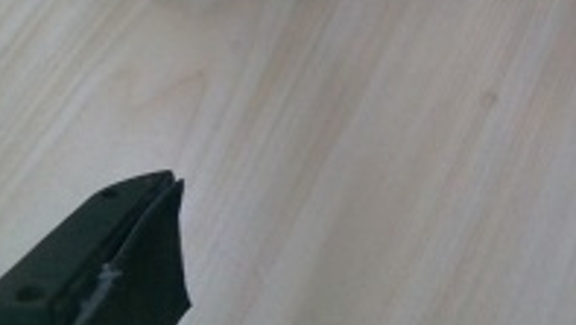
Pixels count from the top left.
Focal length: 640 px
Q: Which of pixel 150,264 or pixel 480,112 is the shorter distance from the camera?
1: pixel 480,112
2: pixel 150,264
A: 2: pixel 150,264
Q: What's the camera depth reading for pixel 100,136?
1: 0.199 m
2: 0.116 m
3: 0.067 m
4: 0.344 m
A: 1: 0.199 m
Q: Pixel 89,276 and pixel 302,180: how much farther off is the second one?
1: 0.076 m
2: 0.194 m
3: 0.121 m
A: 3: 0.121 m
